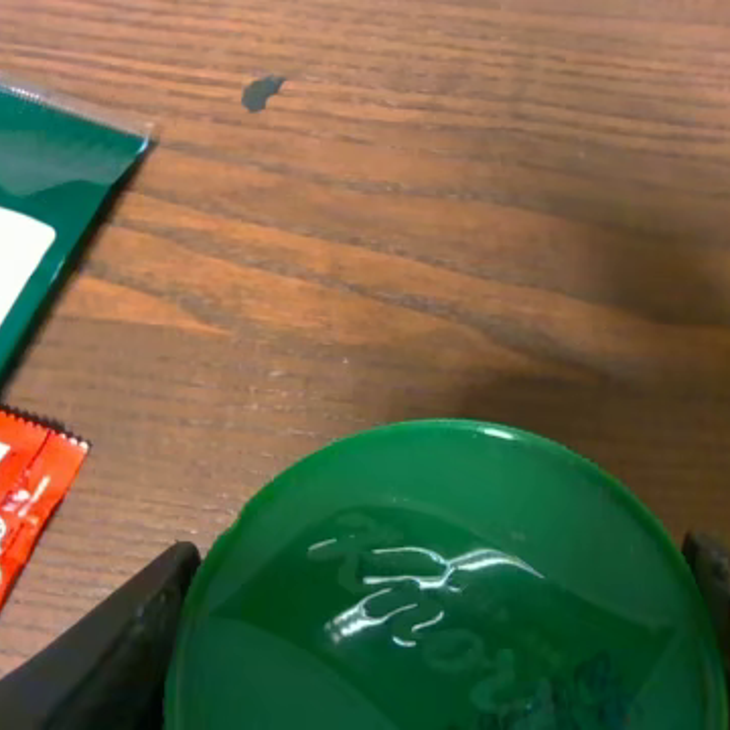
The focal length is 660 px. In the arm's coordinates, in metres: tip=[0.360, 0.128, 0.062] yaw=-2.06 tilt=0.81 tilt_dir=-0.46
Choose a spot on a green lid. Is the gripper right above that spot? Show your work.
Green lid: pixel (443, 589)
Going straight down, the gripper lands at: (428, 603)
Error right in the picture ~ 0.003 m
Error up in the picture ~ 0.001 m
Picture right, in the arm's axes = (cos(yaw), sin(yaw)) = (cos(-2.06), sin(-2.06)) = (-0.470, -0.883)
Picture up, in the arm's axes = (-sin(yaw), cos(yaw)) = (0.883, -0.470)
Move = error right * picture right + error up * picture up = 0.003 * (-0.470, -0.883) + 0.001 * (0.883, -0.470) = (-0.001, -0.003) m
Target = tip + move = (0.360, 0.128) + (-0.001, -0.003) = (0.359, 0.125) m
Length of the move = sqrt((-0.001)**2 + (-0.003)**2) = 0.003 m
Lined up (within 0.02 m)? 0.003 < 0.02, so yes
